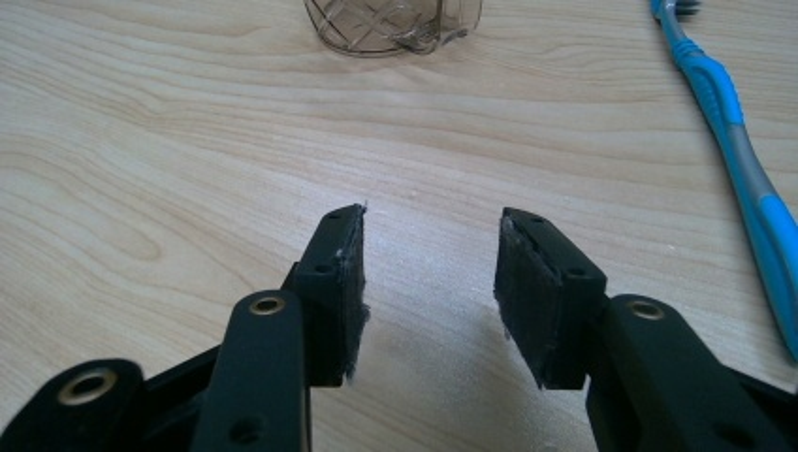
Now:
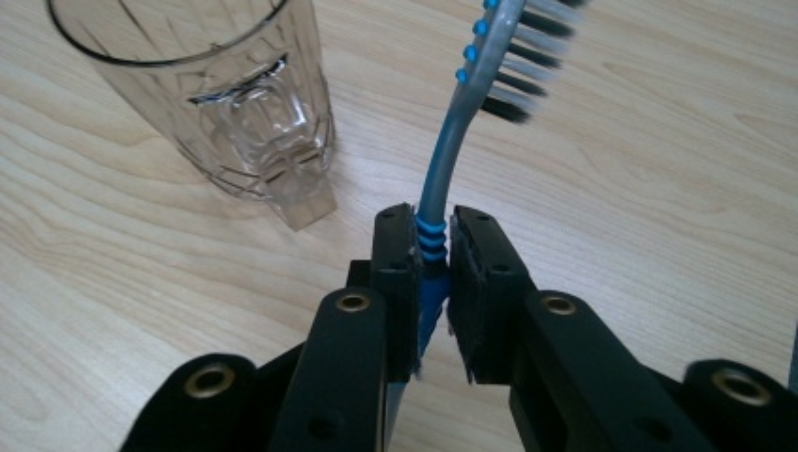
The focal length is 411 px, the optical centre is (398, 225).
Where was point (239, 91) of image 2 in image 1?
out of view
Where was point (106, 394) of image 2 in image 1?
[229, 229]
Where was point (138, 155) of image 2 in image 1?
[247, 41]
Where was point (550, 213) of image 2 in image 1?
[707, 31]
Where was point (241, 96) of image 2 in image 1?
out of view
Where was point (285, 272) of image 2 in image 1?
[421, 105]
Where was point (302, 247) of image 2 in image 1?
[435, 85]
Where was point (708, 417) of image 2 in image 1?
on the gripper
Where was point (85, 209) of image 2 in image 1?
[196, 84]
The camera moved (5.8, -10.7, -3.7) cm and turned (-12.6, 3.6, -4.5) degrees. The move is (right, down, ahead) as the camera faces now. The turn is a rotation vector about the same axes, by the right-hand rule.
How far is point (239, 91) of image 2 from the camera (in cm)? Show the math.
Same point in image 1: out of view, so can't triangulate
Estimated depth ≈ 12.5 cm
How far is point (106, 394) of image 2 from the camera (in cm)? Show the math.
Same point in image 1: (229, 229)
Lens distortion: small
Without the rotation = (229, 229) rotated by (12.6, -3.6, 4.5) degrees = (197, 121)
Parallax in y = 121 − 394 = -273 px
Pixels from centre = 121 − 225 = -104 px
Depth = (focal length × move down − pixels from centre × move ahead) ÷ parallax = (411 × (-10.7) − (-104) × (-3.7)) ÷ (-273) = (-4397.7 − 384.8) ÷ (-273) = -4782.5 ÷ (-273) = 17.5 cm
